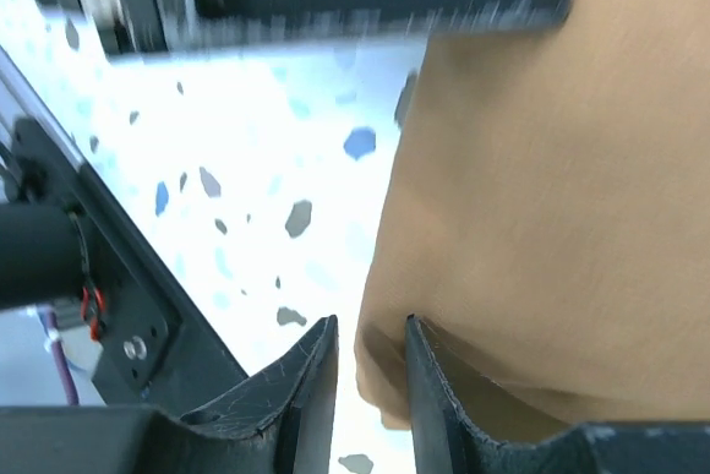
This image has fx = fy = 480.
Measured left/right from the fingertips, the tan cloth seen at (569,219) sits 5.0 cm right.
